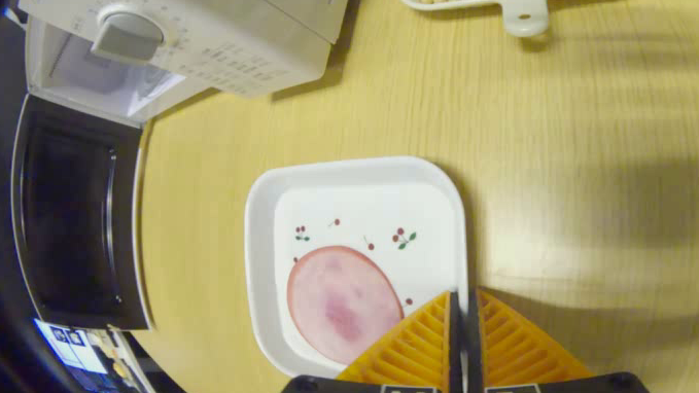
[INFO] point 661,83 or point 285,73 in front: point 661,83
[INFO] camera range to point 573,324: 4.4 inches
[INFO] point 376,64 camera range: 7.6 inches
[INFO] shallower of point 444,95 and point 241,80: point 444,95
[INFO] spatial distance point 285,73 to point 425,223: 5.0 inches
[INFO] range point 376,64 to point 241,80: 3.5 inches
